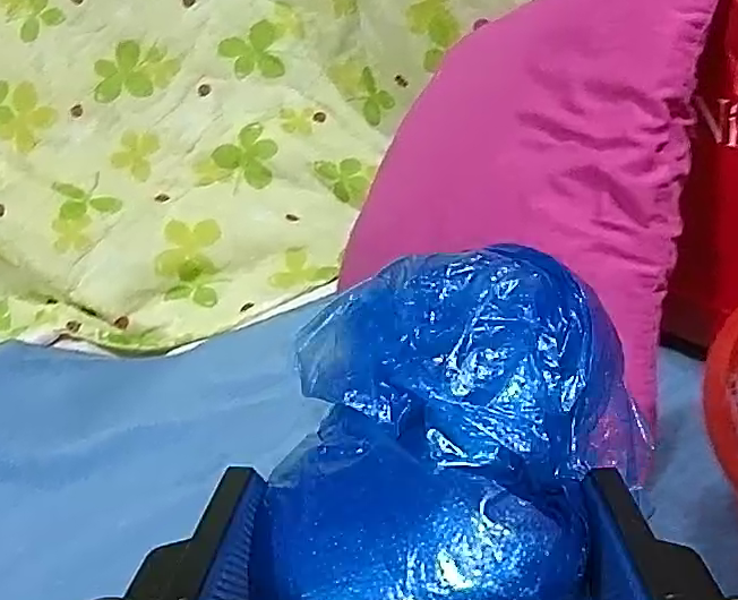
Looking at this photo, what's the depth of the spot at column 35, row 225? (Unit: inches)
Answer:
Around 34.4 in.
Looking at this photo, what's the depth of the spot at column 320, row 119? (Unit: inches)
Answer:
Around 39.0 in.
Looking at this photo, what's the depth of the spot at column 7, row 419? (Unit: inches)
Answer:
Around 25.7 in.
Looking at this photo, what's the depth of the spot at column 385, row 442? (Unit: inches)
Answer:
Around 4.3 in.
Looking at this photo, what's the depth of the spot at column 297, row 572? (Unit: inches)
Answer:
Around 3.8 in.
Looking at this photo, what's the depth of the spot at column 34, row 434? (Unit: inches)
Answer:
Around 25.3 in.
